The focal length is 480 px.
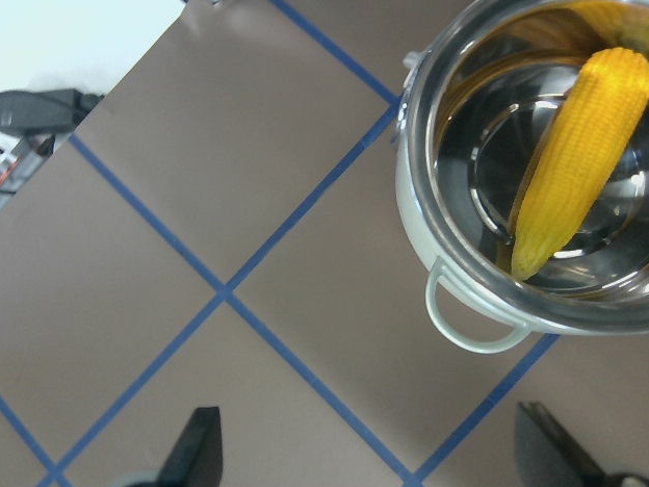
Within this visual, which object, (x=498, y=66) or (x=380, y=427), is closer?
(x=498, y=66)

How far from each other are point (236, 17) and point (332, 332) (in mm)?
325

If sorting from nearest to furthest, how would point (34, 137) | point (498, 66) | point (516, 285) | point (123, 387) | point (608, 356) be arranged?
point (516, 285), point (498, 66), point (608, 356), point (123, 387), point (34, 137)

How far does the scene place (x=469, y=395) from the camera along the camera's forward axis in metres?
0.407

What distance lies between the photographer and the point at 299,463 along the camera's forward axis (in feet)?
1.391

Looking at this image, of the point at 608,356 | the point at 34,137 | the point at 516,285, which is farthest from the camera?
the point at 34,137

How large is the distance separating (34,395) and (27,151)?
0.262 m

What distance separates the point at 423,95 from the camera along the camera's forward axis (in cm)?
30.6

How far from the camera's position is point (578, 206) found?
1.066 feet

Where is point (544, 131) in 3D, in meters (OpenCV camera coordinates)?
(0.178, -0.091, 0.388)

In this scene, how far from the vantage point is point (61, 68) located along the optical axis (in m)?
0.521

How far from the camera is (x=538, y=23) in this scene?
0.330m

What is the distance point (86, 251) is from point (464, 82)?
38.4cm

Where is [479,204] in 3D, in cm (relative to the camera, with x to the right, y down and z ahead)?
(12.6, -3.2, 38.9)

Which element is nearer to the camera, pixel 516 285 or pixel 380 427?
pixel 516 285

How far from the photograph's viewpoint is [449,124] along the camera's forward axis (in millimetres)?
381

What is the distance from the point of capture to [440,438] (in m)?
0.407

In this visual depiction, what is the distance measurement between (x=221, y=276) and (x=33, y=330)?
0.660 feet

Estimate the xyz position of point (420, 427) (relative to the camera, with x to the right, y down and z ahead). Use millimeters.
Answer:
(82, 157, 410)

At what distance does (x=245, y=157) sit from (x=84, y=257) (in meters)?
0.190

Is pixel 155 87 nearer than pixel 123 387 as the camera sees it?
No

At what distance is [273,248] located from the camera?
450 mm

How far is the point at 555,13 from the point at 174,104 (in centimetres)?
34.7
